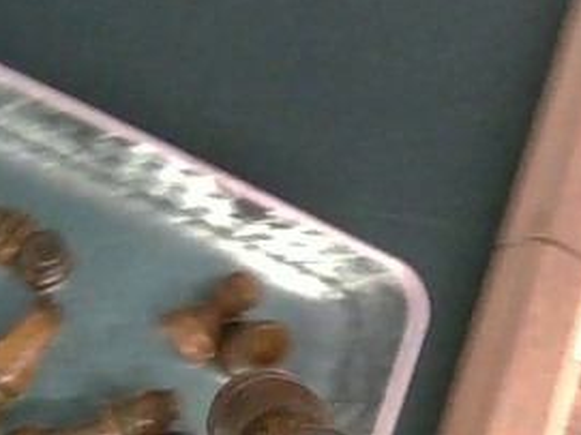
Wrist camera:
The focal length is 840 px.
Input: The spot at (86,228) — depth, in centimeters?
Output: 23.0 cm
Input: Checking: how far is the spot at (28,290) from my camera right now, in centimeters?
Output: 22.1 cm
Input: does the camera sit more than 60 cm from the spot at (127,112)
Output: nope
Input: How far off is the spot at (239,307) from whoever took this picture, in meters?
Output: 0.226 m
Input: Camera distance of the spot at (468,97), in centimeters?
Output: 28.0 cm
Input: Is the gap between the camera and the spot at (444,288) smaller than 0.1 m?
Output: nope
